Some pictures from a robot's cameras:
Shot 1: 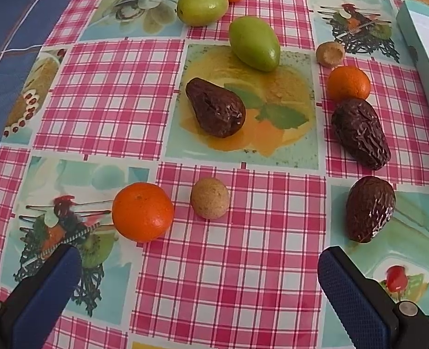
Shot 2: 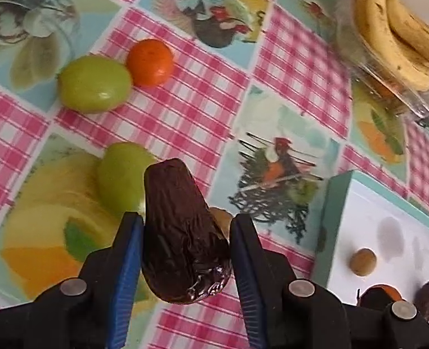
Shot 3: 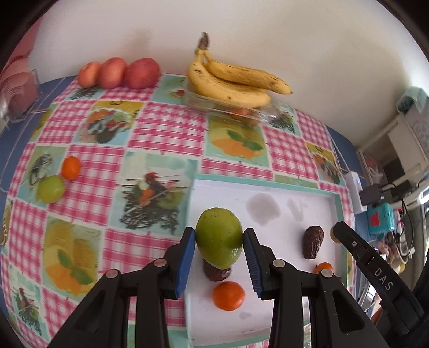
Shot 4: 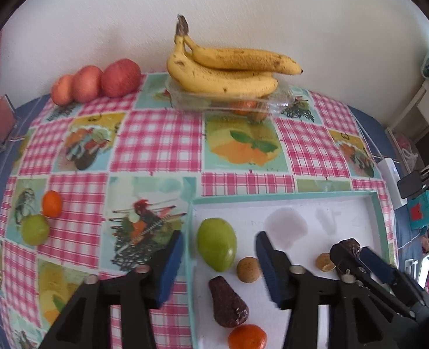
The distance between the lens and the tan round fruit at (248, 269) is 15.0 cm.
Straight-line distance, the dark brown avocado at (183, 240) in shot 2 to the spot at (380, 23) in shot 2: 32.4 cm.
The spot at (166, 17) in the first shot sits 25.7 cm from the camera.
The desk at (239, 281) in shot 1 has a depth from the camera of 17.2 cm.
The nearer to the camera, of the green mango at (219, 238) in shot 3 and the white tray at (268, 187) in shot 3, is the green mango.
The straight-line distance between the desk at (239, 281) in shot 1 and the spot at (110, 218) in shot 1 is 9.9 cm.
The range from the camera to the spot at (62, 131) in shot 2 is 21.3 cm.
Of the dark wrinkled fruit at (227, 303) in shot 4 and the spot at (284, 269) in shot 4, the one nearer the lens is the spot at (284, 269) in shot 4.
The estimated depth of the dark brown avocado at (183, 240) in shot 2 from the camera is 11.7 cm.
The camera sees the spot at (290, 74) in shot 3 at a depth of 31.4 cm.
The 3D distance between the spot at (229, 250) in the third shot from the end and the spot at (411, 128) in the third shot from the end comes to 42.2 cm.
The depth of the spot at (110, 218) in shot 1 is 19.2 cm.
